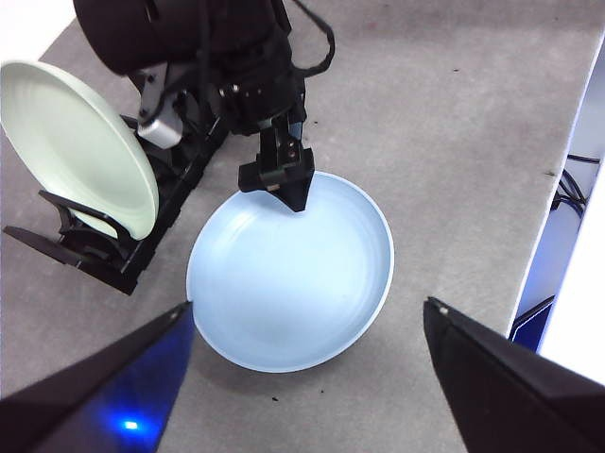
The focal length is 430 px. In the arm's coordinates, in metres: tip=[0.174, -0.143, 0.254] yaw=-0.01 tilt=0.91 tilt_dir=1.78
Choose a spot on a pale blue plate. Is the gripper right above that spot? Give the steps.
Pale blue plate: at (294, 273)
Going straight down, the gripper lands at: (399, 411)
Error right in the picture ≈ -0.084 m
Error up in the picture ≈ 0.125 m
Picture right, in the arm's axes = (cos(yaw), sin(yaw)) = (cos(-0.01), sin(-0.01)) = (1.000, -0.010)
Picture up, in the arm's axes = (-sin(yaw), cos(yaw)) = (0.010, 1.000)
Move = error right × picture right + error up × picture up = -0.084 × (1.000, -0.010) + 0.125 × (0.010, 1.000) = (-0.083, 0.126) m
New position = tip + move = (0.174, -0.143) + (-0.083, 0.126) = (0.091, -0.017) m
Length of the move = √((-0.083)² + 0.126²) = 0.151 m
Lined up (within 0.02 m)? 0.151 ≥ 0.02, so no
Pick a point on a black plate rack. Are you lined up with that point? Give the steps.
Black plate rack: at (95, 265)
Going straight down, the gripper lands at: (399, 411)
Error right in the picture ≈ -0.264 m
Error up in the picture ≈ 0.131 m
Picture right, in the arm's axes = (cos(yaw), sin(yaw)) = (cos(-0.01), sin(-0.01)) = (1.000, -0.010)
Picture up, in the arm's axes = (-sin(yaw), cos(yaw)) = (0.010, 1.000)
Move = error right × picture right + error up × picture up = -0.264 × (1.000, -0.010) + 0.131 × (0.010, 1.000) = (-0.263, 0.134) m
New position = tip + move = (0.174, -0.143) + (-0.263, 0.134) = (-0.089, -0.009) m
Length of the move = √((-0.263)² + 0.134²) = 0.295 m
Lined up (within 0.02 m)? 0.295 ≥ 0.02, so no
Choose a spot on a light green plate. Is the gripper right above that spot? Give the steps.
Light green plate: at (77, 142)
Going straight down, the gripper lands at: (399, 411)
Error right in the picture ≈ -0.287 m
Error up in the picture ≈ 0.256 m
Picture right, in the arm's axes = (cos(yaw), sin(yaw)) = (cos(-0.01), sin(-0.01)) = (1.000, -0.010)
Picture up, in the arm's axes = (-sin(yaw), cos(yaw)) = (0.010, 1.000)
Move = error right × picture right + error up × picture up = -0.287 × (1.000, -0.010) + 0.256 × (0.010, 1.000) = (-0.284, 0.259) m
New position = tip + move = (0.174, -0.143) + (-0.284, 0.259) = (-0.110, 0.116) m
Length of the move = √((-0.284)² + 0.259²) = 0.384 m
Lined up (within 0.02 m)? 0.384 ≥ 0.02, so no
